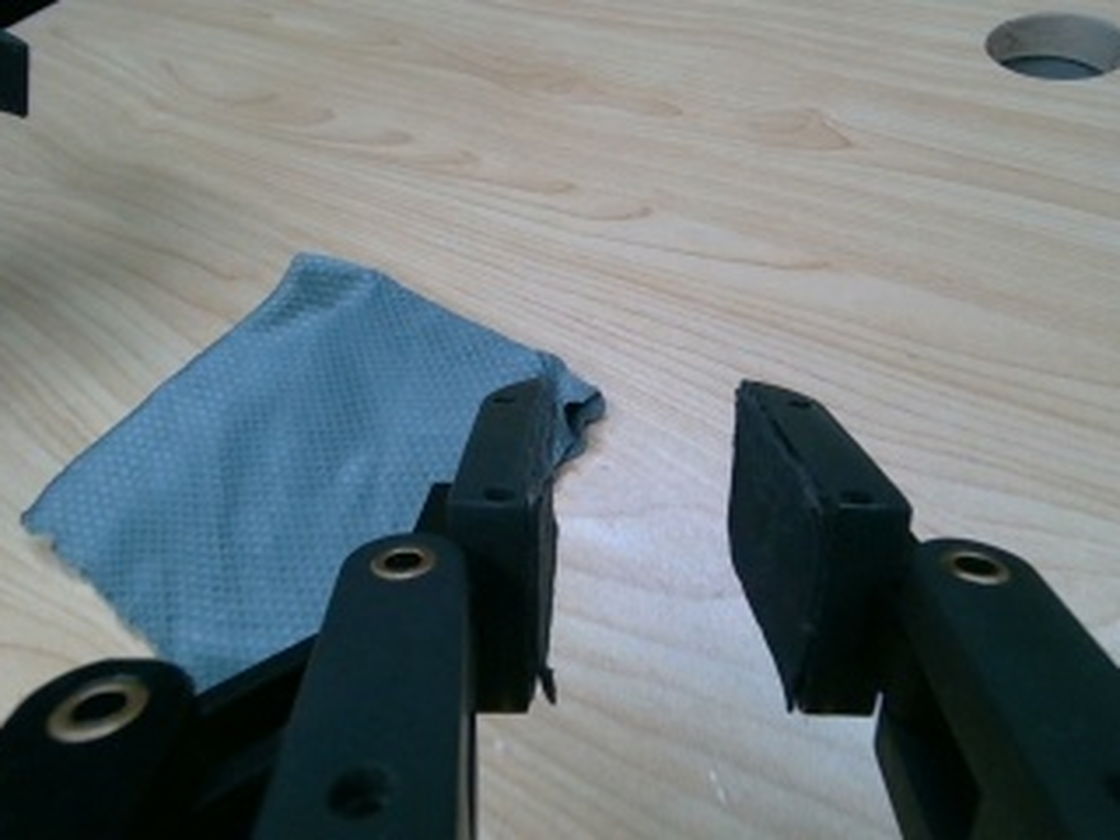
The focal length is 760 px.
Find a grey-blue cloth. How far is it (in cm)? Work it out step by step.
Location: (271, 463)
Edges: (136, 627), (474, 322)
Size in pixels = √((474 - 136)² + (627 - 322)²) = 455 px
Real size ≈ 12.3 cm
Distance = focal length · real size / size in pixels = 760 · 12.3 / 455 = 20.5 cm
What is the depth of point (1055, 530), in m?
0.17
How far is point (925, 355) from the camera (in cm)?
20.9
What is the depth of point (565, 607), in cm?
18.0
